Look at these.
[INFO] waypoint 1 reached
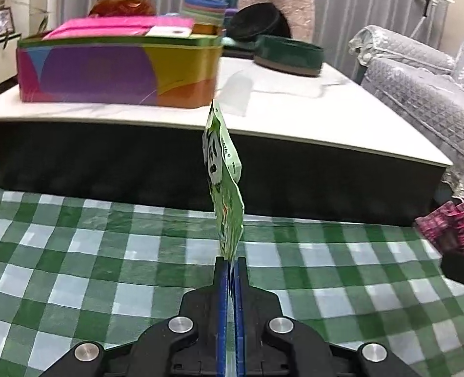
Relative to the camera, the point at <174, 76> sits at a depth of 27.8 centimeters.
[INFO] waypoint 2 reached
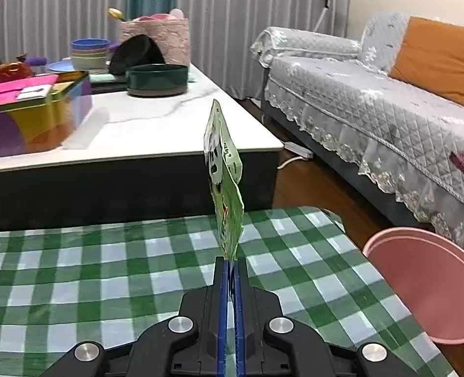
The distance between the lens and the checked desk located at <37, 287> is 27.4 centimeters.
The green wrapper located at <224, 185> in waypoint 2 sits 12.9 centimeters from the camera.
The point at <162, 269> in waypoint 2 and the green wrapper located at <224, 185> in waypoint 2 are 23.1 centimeters apart.
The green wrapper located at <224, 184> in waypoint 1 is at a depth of 12.9 centimeters.
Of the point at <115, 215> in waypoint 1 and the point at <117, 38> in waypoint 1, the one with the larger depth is the point at <115, 215> in waypoint 1.
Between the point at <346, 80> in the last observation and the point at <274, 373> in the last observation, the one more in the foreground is the point at <274, 373> in the last observation.
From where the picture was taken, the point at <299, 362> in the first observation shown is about 6.3 centimeters away.
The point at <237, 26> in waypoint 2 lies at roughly 198.2 centimeters from the camera.
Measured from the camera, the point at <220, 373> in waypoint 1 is 6.5 centimeters away.
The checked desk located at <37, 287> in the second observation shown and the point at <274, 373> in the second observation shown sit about 31.9 centimeters from each other.
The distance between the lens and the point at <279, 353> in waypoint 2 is 7.2 centimeters.
